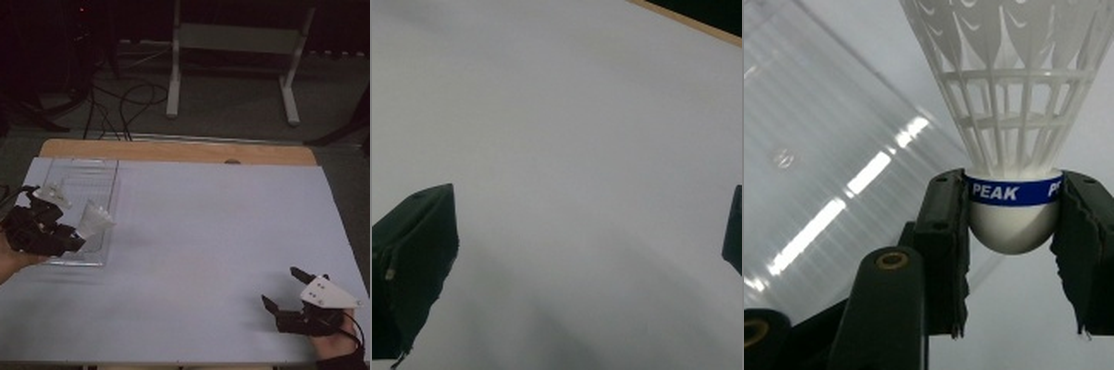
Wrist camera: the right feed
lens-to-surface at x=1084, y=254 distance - 7.7 cm.
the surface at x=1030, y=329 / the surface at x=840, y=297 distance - 13.1 cm.
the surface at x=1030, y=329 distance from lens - 24.2 cm.
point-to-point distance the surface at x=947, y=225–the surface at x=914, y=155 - 20.3 cm.
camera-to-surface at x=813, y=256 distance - 27.0 cm.
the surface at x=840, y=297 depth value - 26.2 cm.
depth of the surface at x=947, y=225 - 7.8 cm.
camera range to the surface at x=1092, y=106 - 27.1 cm.
